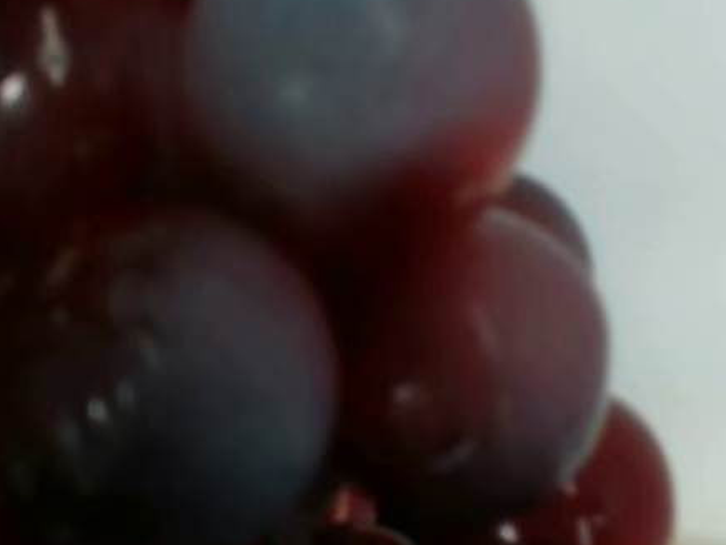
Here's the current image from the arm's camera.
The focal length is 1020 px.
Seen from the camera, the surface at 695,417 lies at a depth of 0.337 metres.
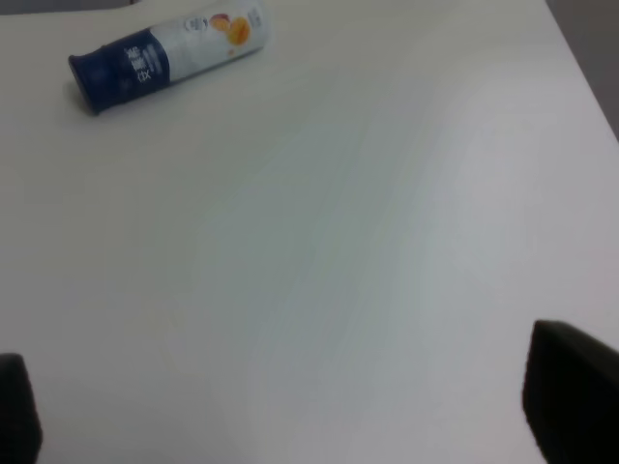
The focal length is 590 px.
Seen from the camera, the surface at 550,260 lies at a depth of 0.440 metres.
